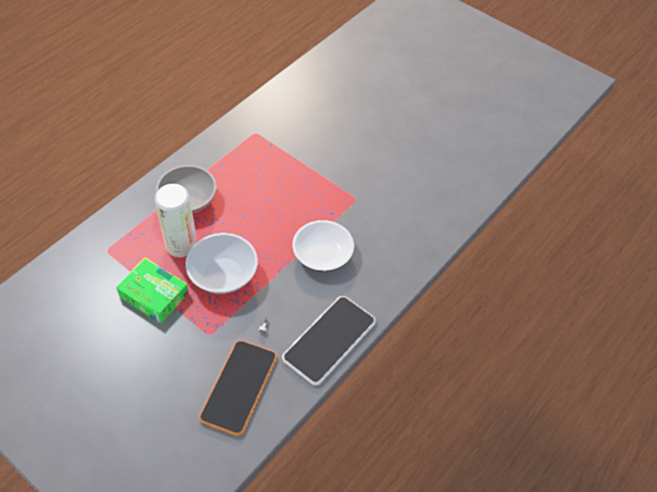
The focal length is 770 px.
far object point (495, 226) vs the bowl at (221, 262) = point (495, 226)
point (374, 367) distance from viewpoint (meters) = 2.17
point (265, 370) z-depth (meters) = 1.16
